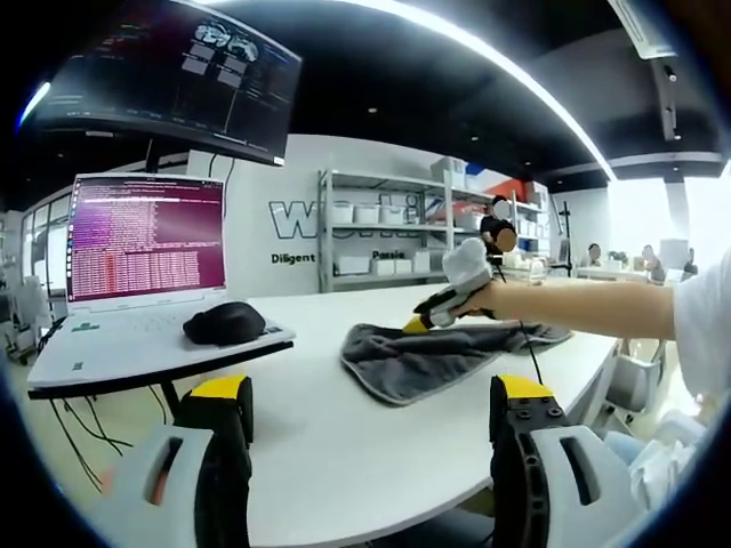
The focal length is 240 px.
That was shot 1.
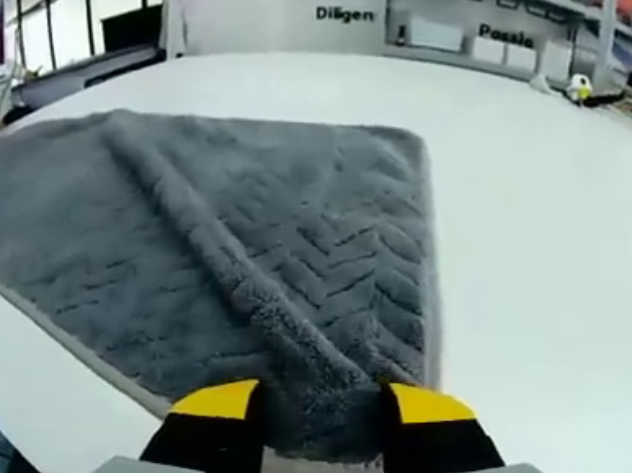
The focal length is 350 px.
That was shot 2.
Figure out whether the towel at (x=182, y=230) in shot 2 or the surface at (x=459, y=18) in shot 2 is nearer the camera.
the towel at (x=182, y=230) in shot 2

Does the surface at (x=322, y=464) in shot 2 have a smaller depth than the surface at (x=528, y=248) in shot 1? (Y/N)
Y

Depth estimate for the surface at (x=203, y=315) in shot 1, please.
0.21 meters

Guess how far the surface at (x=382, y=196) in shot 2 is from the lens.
0.23 meters

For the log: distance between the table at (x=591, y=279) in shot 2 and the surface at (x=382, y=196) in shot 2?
0.16 meters

